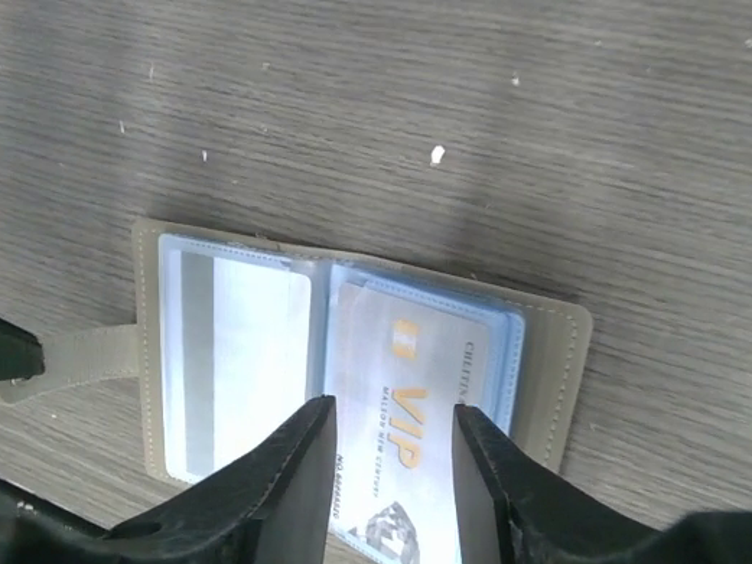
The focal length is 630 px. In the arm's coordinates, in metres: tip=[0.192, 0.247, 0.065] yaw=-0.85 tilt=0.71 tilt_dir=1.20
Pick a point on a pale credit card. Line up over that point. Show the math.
Pale credit card: at (407, 349)
Going straight down, the gripper lands at: (431, 380)
Gap right in the image: about -0.009 m
Gap up in the image: about 0.008 m
Image right, in the arm's axes = (cos(yaw), sin(yaw)) = (cos(-0.85), sin(-0.85)) = (0.660, -0.751)
Image up, in the arm's axes = (-sin(yaw), cos(yaw)) = (0.751, 0.660)
Move = gap right * image right + gap up * image up = -0.009 * (0.660, -0.751) + 0.008 * (0.751, 0.660) = (0.000, 0.012) m
New position = tip + move = (0.192, 0.247) + (0.000, 0.012) = (0.192, 0.259) m
Length of the move = sqrt(0.000^2 + 0.012^2) = 0.012 m
Already lined up (within 0.02 m)? 0.012 < 0.02, so yes
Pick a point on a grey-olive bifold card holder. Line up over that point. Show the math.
Grey-olive bifold card holder: at (280, 323)
Going straight down, the gripper lands at: (431, 380)
Gap right in the image: about -0.055 m
Gap up in the image: about 0.010 m
Image right, in the arm's axes = (cos(yaw), sin(yaw)) = (cos(-0.85), sin(-0.85)) = (0.660, -0.751)
Image up, in the arm's axes = (-sin(yaw), cos(yaw)) = (0.751, 0.660)
Move = gap right * image right + gap up * image up = -0.055 * (0.660, -0.751) + 0.010 * (0.751, 0.660) = (-0.029, 0.048) m
New position = tip + move = (0.192, 0.247) + (-0.029, 0.048) = (0.163, 0.295) m
Length of the move = sqrt((-0.029)^2 + 0.048^2) = 0.056 m
Already lined up (within 0.02 m)? 0.056 >= 0.02, so no
